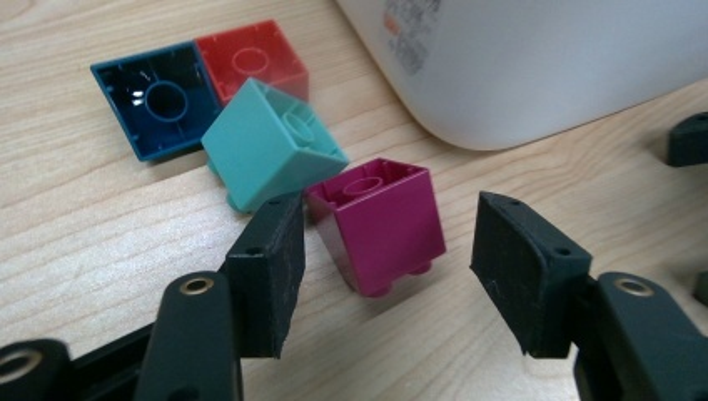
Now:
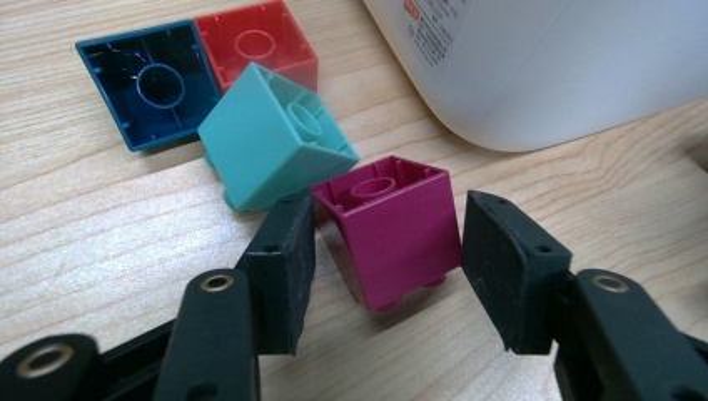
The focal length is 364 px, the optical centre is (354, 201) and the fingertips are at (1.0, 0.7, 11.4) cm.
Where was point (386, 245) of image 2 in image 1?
[376, 236]
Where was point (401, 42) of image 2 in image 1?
[383, 54]
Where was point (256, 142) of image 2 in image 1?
[255, 149]
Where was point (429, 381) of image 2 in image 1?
[420, 358]
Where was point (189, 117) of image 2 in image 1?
[192, 129]
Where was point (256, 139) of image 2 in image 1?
[255, 146]
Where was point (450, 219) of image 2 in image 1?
[432, 212]
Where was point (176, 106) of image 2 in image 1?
[180, 119]
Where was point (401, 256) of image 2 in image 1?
[390, 245]
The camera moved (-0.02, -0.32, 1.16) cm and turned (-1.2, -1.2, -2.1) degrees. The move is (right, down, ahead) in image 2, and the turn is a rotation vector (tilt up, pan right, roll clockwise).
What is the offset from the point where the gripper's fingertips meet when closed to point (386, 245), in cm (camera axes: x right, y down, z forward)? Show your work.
Match in image 1: (376, 236)
Lens distortion: small
Corrected for the turn = (376, 236) rotated by (1.2, 1.2, 2.1) degrees = (382, 229)
Parallax in y = 229 - 245 = -16 px
Pixels from centre = 229 - 201 = 28 px
Depth = (focal length × move down - pixels from centre × move ahead) / parallax = (364 × (-0.32) - 28 × 1.16) / (-16) = (-116.48 - 32.48) / (-16) = -148.96 / (-16) = 9.3 cm
Right of the camera = (x - centre x) × depth / focal length = (386 - 354) × 9.3 / 364 = 0.8 cm
Down from the camera = (y - centre y) × depth / focal length = (245 - 201) × 9.3 / 364 = 1.1 cm
Offset = (right, down, depth) - fingertips = (0.8, 1.1, 9.3) - (1.0, 0.7, 11.4) = (-0.2, 0.4, -2.1) cm
Between the fingers? yes
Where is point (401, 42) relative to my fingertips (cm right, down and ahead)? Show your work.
Match in image 1: (383, 54)
Lens distortion: small
Corrected for the turn = (383, 54) rotated by (1.2, 1.2, 2.1) degrees = (397, 46)
Parallax in x = 397 - 401 = -4 px, too small to triangulate
Depth ≈ 12.6 cm
Right of the camera = (x - centre x) × depth / focal length = (401 - 354) × 12.6 / 364 = 1.6 cm
Down from the camera = (y - centre y) × depth / focal length = (42 - 201) × 12.6 / 364 = -5.5 cm
Offset = (right, down, depth) - fingertips = (1.6, -5.5, 12.6) - (1.0, 0.7, 11.4) = (0.6, -6.2, 1.2) cm
Between the fingers? no
